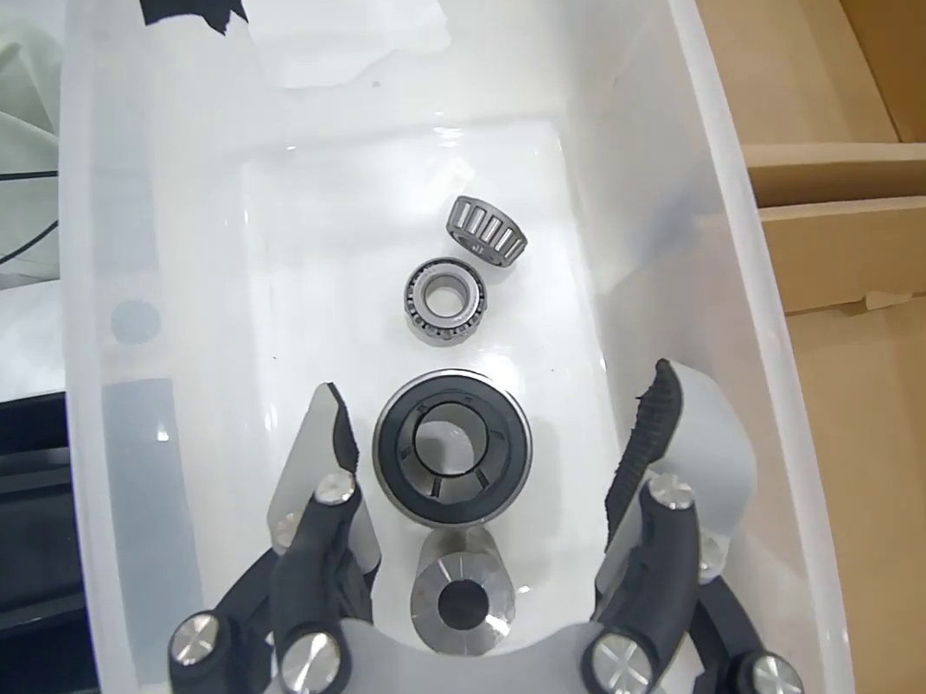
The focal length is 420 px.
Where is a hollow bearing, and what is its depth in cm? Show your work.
Pixel: (443, 274)
Edge pixels: (416, 269), (474, 327)
Size in the image = √((474 - 416)² + (327 - 269)²) = 82 px
Actual size ≈ 3.7 cm
Distance from the camera = focal length · actual size / size in the image = 420 · 3.7 / 82 = 19.0 cm
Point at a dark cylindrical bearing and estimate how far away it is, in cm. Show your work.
Pixel: (477, 226)
Edge pixels: (452, 210), (521, 253)
Size in the image = √((521 - 452)² + (253 - 210)²) = 81 px
Actual size ≈ 3.4 cm
Distance from the camera = focal length · actual size / size in the image = 420 · 3.4 / 81 = 17.6 cm
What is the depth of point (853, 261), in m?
0.178
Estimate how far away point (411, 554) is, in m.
0.187
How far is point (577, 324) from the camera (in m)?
0.205
